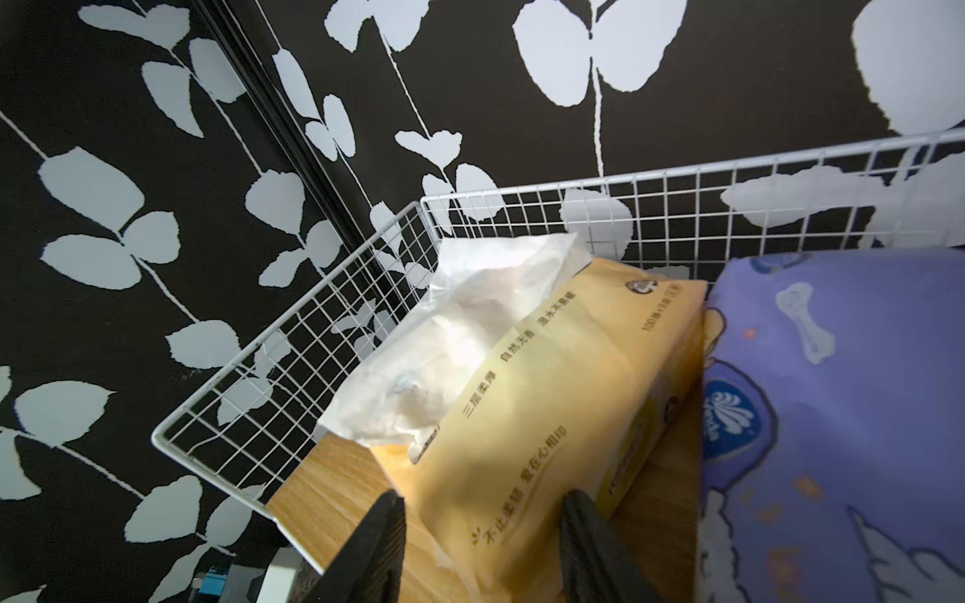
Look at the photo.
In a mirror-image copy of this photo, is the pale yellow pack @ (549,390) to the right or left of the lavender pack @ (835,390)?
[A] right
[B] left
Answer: A
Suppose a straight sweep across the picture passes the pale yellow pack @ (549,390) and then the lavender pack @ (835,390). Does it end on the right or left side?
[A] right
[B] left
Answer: A
